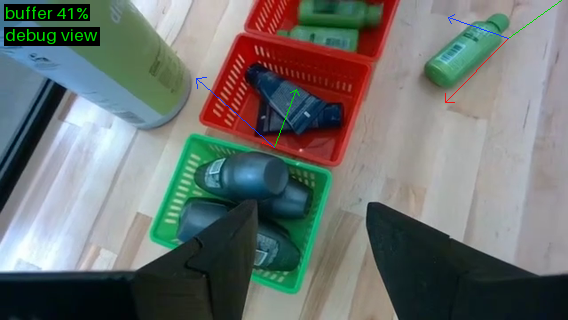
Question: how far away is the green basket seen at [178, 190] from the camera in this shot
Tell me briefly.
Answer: About 11.4 inches from the camera.

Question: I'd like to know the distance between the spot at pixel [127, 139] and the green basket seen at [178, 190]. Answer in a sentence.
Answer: That's roughly 5.5 inches.

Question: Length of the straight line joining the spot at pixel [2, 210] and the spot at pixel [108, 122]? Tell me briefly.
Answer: Just about 7.0 inches.

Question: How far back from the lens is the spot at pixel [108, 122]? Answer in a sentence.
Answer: It's roughly 15.0 inches from the lens.

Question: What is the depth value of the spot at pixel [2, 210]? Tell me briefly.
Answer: Roughly 14.7 inches.

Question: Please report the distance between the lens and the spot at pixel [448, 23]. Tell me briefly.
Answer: Somewhere near 13.6 inches.

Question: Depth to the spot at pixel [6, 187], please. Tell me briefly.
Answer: 14.7 inches from the camera.

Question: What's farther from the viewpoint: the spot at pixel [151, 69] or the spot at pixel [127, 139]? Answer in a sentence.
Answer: The spot at pixel [127, 139] lies farther out.

